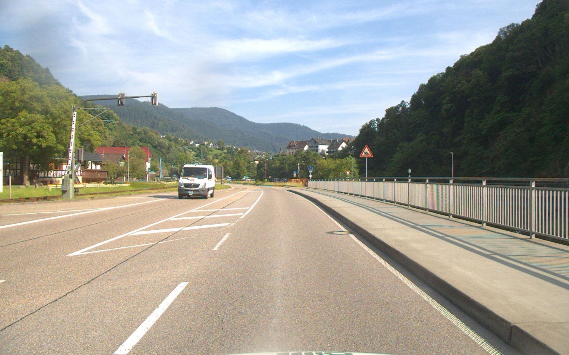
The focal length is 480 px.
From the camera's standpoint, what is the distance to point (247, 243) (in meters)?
11.0

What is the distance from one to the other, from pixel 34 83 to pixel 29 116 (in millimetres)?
4992

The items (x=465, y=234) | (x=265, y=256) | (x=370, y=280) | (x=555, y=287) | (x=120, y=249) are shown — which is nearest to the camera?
(x=555, y=287)

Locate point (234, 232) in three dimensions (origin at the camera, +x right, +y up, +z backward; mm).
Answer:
(-1485, -1504, -12979)

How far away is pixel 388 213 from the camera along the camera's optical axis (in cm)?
1705

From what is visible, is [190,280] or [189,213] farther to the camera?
[189,213]

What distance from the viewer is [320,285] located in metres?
6.77

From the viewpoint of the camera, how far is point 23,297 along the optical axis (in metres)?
5.96

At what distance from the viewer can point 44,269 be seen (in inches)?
303

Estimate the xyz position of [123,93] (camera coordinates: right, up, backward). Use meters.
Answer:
(-10.19, 4.72, -29.36)

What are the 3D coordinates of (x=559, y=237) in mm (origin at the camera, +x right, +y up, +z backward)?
(5082, -1135, -8988)

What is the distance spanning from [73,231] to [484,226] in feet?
35.1

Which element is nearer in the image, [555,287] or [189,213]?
[555,287]

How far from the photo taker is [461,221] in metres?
13.7

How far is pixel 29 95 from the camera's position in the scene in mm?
52214

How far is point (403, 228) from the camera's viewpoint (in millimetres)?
12316

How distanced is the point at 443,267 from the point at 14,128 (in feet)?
179

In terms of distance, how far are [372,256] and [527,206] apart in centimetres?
365

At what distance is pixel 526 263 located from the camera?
7363 millimetres

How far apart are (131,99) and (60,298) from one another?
24.7 m

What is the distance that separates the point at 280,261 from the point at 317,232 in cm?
466

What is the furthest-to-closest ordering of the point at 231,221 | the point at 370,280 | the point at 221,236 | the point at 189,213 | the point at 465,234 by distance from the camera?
the point at 189,213 > the point at 231,221 > the point at 221,236 > the point at 465,234 > the point at 370,280

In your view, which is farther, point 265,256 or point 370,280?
point 265,256
